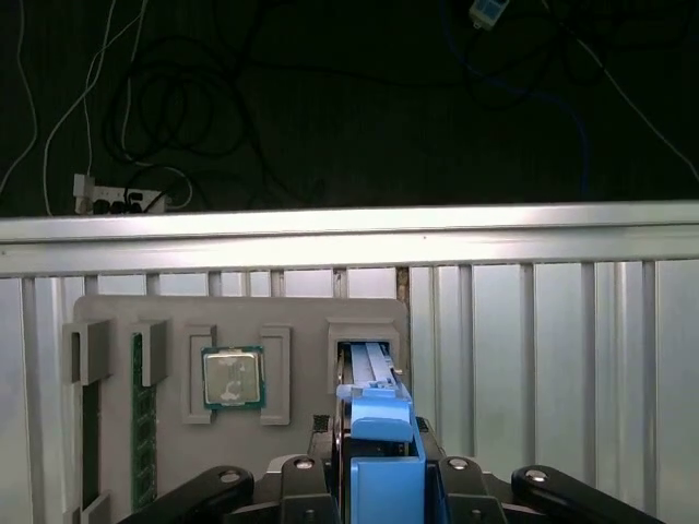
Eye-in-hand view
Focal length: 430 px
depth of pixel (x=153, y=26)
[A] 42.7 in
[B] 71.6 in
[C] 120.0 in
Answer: A
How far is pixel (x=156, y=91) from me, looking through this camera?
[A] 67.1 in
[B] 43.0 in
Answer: B
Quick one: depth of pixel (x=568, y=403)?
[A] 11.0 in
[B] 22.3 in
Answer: A
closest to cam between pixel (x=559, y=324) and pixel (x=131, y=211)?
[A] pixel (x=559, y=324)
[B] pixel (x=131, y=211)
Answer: A
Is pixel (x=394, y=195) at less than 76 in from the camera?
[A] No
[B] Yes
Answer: B
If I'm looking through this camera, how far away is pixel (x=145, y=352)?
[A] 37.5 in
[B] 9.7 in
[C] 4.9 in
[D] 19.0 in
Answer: B
